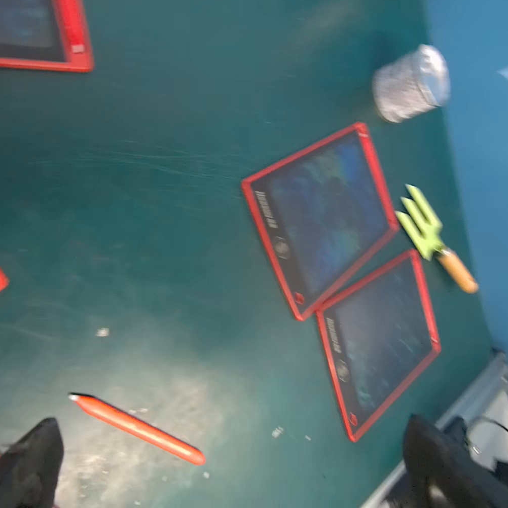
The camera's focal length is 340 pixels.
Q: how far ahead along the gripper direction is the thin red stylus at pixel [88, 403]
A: About 91 millimetres
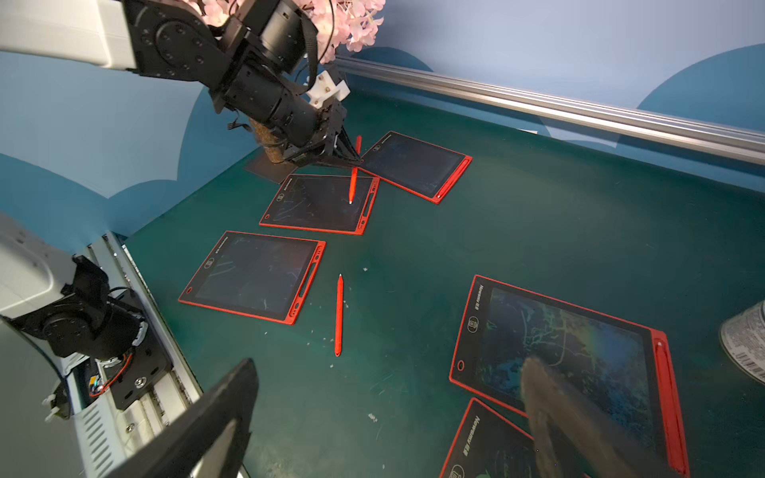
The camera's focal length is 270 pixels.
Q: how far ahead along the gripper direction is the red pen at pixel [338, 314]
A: About 240 millimetres
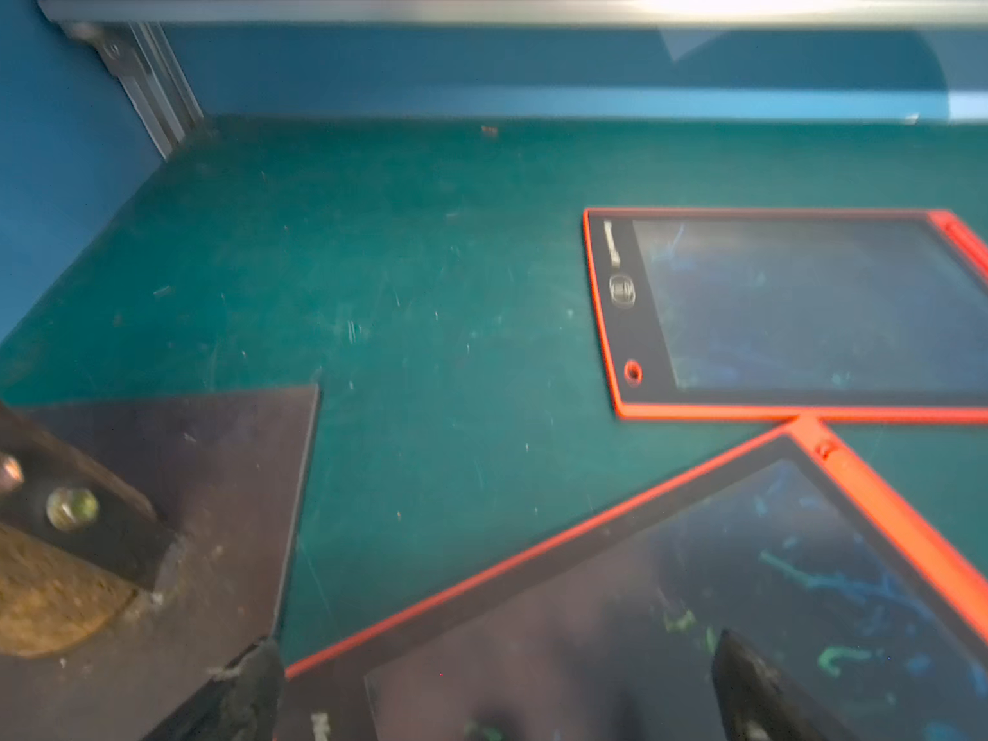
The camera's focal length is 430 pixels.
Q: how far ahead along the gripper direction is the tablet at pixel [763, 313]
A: About 145 millimetres
